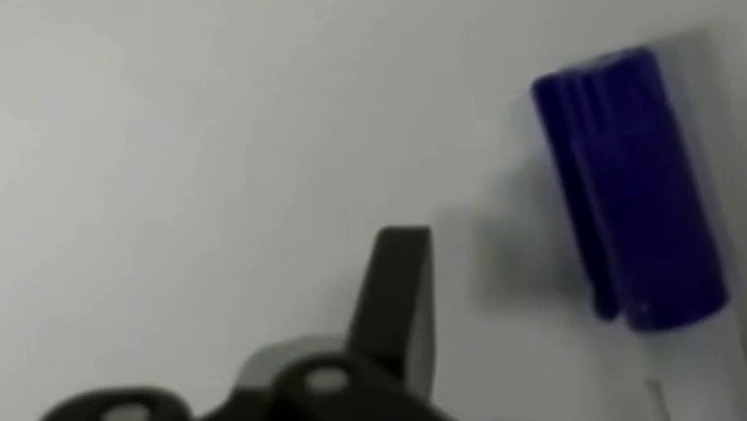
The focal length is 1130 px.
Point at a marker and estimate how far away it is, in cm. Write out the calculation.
Location: (651, 260)
Opposite edges: (595, 312), (723, 274)
Size in pixels = √((723 - 595)² + (312 - 274)²) = 134 px
True size ≈ 2.0 cm
Depth = focal length · true size / size in pixels = 1130 · 2.0 / 134 = 16.9 cm
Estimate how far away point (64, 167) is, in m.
0.180
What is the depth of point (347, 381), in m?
0.116
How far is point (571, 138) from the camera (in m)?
0.157
